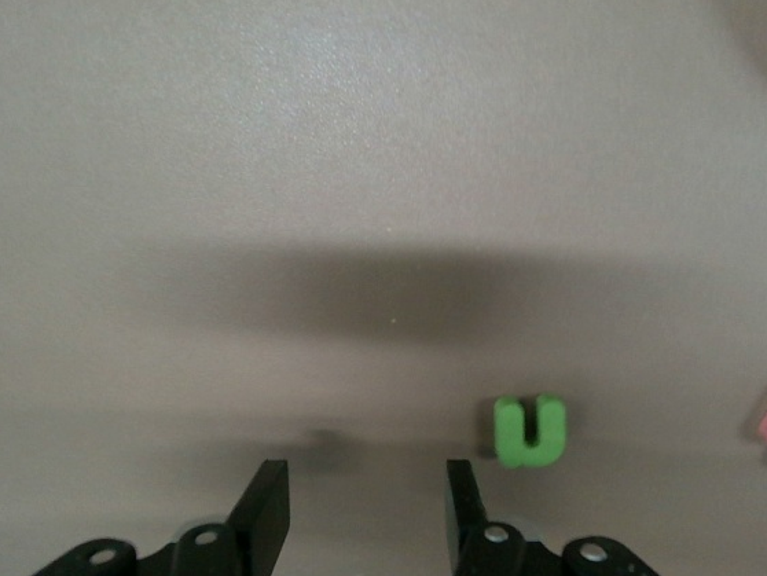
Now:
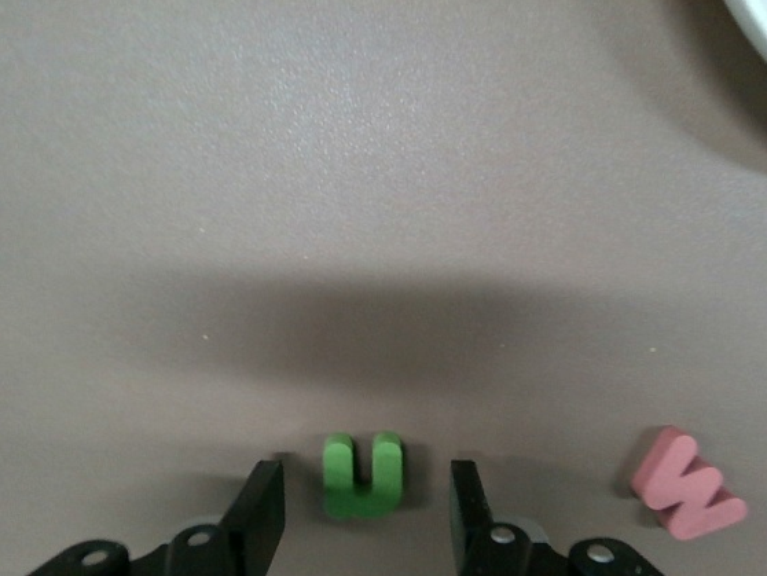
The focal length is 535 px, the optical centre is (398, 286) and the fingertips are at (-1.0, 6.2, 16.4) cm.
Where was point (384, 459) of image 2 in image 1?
[551, 417]
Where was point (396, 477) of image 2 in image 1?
[561, 430]
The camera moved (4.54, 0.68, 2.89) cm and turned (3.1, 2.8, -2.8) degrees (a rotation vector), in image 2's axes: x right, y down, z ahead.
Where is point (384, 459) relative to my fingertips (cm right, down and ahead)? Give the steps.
Match in image 1: (551, 417)
Lens distortion: small
With the camera's turn undone = (551, 417) rotated by (-3.1, -2.8, 2.8) degrees = (518, 453)
Parallax in x = 518 - 384 = 134 px
Pixels from centre = 518 - 398 = 120 px
Depth = (focal length * move right - pixels from centre * move ahead) / parallax = (535 * 4.54 - 120 * 2.89) / 134 = (2428.9 - 346.8) / 134 = 2082.1 / 134 = 15.5 cm
Right of the camera = (x - centre x) * depth / focal length = (384 - 398) * 15.5 / 535 = -0.4 cm
Down from the camera = (y - centre y) * depth / focal length = (459 - 286) * 15.5 / 535 = 5.0 cm
From the fingertips = (right, down, depth) - fingertips = (-0.4, 5.0, 15.5) - (-1.0, 6.2, 16.4) = (0.6, -1.2, -0.9) cm
Would closing now pinch that exact spot? maybe
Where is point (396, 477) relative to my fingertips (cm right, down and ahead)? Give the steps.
Match in image 1: (561, 430)
Lens distortion: small
With the camera's turn undone = (561, 430) rotated by (-3.1, -2.8, 2.8) degrees = (527, 467)
Parallax in x = 527 - 396 = 131 px
Pixels from centre = 527 - 398 = 129 px
Depth = (focal length * move right - pixels from centre * move ahead) / parallax = (535 * 4.54 - 129 * 2.89) / 131 = (2428.9 - 372.81) / 131 = 2056.09 / 131 = 15.7 cm
Right of the camera = (x - centre x) * depth / focal length = (396 - 398) * 15.7 / 535 = -0.1 cm
Down from the camera = (y - centre y) * depth / focal length = (477 - 286) * 15.7 / 535 = 5.6 cm
From the fingertips = (right, down, depth) - fingertips = (-0.1, 5.6, 15.7) - (-1.0, 6.2, 16.4) = (0.9, -0.6, -0.7) cm
Would closing now pinch that exact spot? yes
